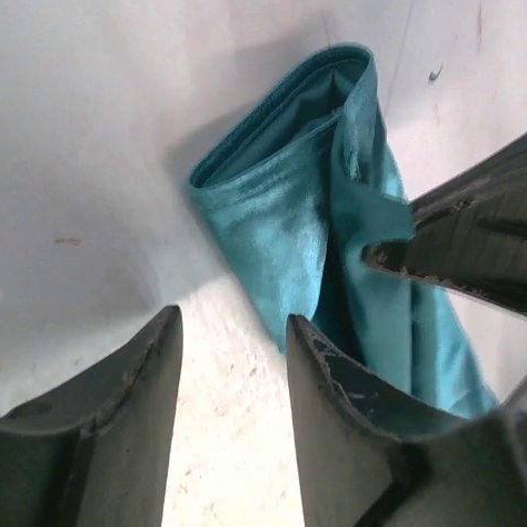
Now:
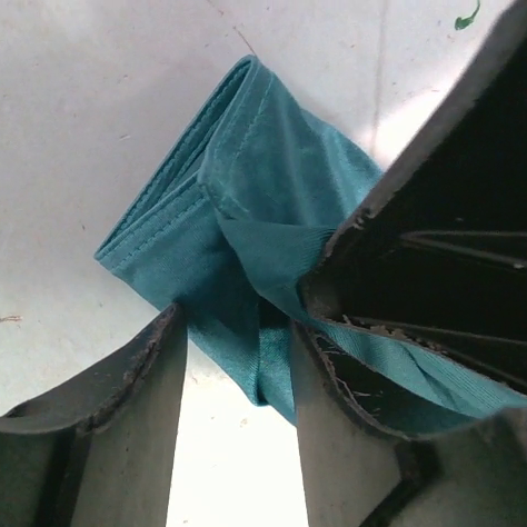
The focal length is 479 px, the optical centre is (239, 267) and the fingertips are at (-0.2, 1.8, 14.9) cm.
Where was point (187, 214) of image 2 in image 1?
[300, 163]
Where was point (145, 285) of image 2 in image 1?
[226, 224]
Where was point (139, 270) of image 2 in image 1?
[227, 210]
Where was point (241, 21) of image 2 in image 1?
[327, 10]
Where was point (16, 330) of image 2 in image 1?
[73, 257]
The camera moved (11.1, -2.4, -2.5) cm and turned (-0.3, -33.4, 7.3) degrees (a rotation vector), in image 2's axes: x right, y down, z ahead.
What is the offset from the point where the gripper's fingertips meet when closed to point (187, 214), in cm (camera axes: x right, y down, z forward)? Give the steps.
In image 1: (300, 163)
Lens distortion: small
Corrected for the turn = (300, 163) rotated by (0.3, 33.4, -7.3) degrees = (628, 99)
Shift in x = 628 − 187 = 441 px
Pixels from centre = 628 − 239 = 389 px
Depth = (focal length × move right − pixels from centre × move ahead) ÷ shift = (479 × 11.1 − 389 × (-2.5)) ÷ 441 = (5316.9 − (-972.5)) ÷ 441 = 6289.4 ÷ 441 = 14.3 cm
Right of the camera = (x − centre x) × depth ÷ focal length = (187 − 239) × 14.3 ÷ 479 = -1.6 cm
Down from the camera = (y − centre y) × depth ÷ focal length = (214 − 267) × 14.3 ÷ 479 = -1.6 cm
From the fingertips = (right, down, depth) − fingertips = (-1.6, -1.6, 14.3) − (-0.2, 1.8, 14.9) = (-1.4, -3.4, -0.6) cm
Between the fingers? no
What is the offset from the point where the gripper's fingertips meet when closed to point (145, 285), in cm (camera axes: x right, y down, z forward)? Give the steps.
In image 1: (226, 224)
Lens distortion: small
Corrected for the turn = (226, 224) rotated by (0.3, 33.4, -7.3) degrees = (528, 196)
Shift in x = 528 − 145 = 383 px
Pixels from centre = 528 − 239 = 289 px
Depth = (focal length × move right − pixels from centre × move ahead) ÷ shift = (479 × 11.1 − 289 × (-2.5)) ÷ 383 = (5316.9 − (-722.5)) ÷ 383 = 6039.4 ÷ 383 = 15.8 cm
Right of the camera = (x − centre x) × depth ÷ focal length = (145 − 239) × 15.8 ÷ 479 = -3.1 cm
Down from the camera = (y − centre y) × depth ÷ focal length = (285 − 267) × 15.8 ÷ 479 = 0.6 cm
From the fingertips = (right, down, depth) − fingertips = (-3.1, 0.6, 15.8) − (-0.2, 1.8, 14.9) = (-2.9, -1.2, 0.9) cm
Between the fingers? maybe
